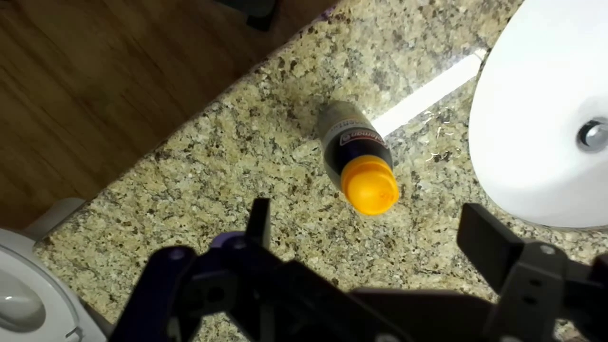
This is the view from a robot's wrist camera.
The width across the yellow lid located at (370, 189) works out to 0.03 m.
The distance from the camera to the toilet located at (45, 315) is 1.06 m.
